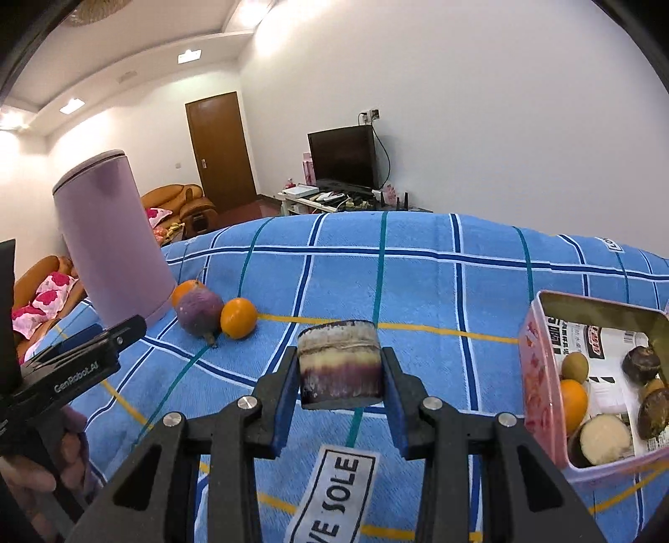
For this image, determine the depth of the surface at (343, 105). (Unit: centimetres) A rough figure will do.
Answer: Around 163 centimetres.
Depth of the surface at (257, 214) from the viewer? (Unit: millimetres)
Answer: The depth is 3537 millimetres.
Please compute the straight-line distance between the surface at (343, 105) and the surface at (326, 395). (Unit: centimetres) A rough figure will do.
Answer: The distance is about 211 centimetres.
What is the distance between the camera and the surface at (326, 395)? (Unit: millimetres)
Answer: The camera is 95 millimetres from the surface at (326, 395).
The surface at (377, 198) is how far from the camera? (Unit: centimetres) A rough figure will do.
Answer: The depth is 151 centimetres.
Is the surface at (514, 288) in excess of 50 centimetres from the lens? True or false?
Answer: False.
